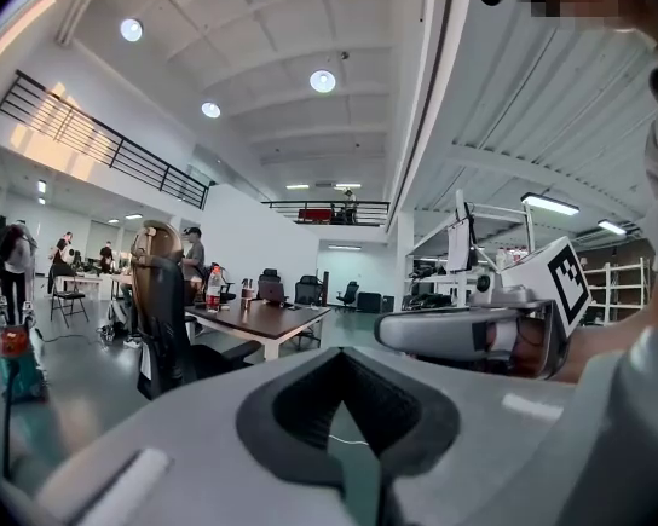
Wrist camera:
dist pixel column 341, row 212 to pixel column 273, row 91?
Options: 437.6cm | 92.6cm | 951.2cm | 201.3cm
437.6cm
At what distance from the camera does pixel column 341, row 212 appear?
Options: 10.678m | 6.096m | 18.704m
6.096m
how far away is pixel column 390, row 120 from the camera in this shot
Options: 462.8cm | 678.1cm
462.8cm
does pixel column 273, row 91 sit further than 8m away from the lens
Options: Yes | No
No
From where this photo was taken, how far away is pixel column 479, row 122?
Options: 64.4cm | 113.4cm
113.4cm
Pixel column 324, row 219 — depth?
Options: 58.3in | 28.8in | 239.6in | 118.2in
239.6in
